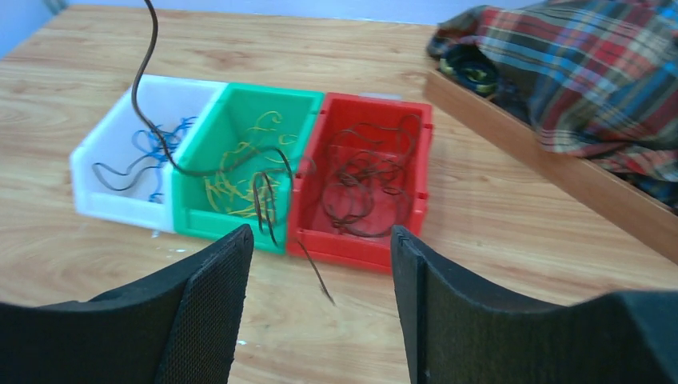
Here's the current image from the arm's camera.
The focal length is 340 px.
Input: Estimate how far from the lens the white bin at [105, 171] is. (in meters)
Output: About 0.384m.
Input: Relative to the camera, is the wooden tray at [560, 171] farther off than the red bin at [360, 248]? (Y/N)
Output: Y.
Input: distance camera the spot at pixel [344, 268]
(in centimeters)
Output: About 35.1cm.
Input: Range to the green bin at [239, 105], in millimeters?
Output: About 418mm.
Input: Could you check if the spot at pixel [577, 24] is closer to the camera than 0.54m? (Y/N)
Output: Y.
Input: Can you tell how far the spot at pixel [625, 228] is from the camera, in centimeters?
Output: About 35.4cm.
